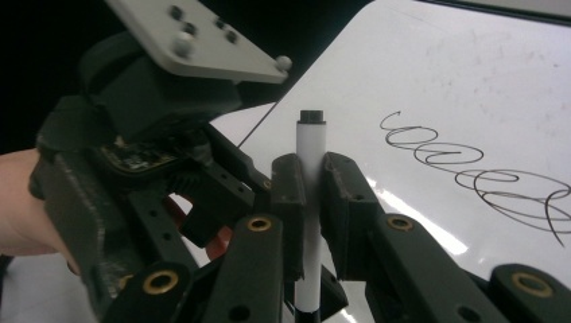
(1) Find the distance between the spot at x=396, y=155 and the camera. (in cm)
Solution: 23.8 cm
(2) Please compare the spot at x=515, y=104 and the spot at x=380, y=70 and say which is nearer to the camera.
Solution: The spot at x=515, y=104
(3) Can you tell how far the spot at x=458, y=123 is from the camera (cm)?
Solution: 22.4 cm
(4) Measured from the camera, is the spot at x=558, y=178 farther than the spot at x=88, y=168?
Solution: Yes
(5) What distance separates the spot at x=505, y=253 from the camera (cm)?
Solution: 17.5 cm
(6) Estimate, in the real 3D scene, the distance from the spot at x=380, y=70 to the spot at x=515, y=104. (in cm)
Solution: 11.5 cm
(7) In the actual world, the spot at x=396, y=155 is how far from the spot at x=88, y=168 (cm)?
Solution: 20.8 cm
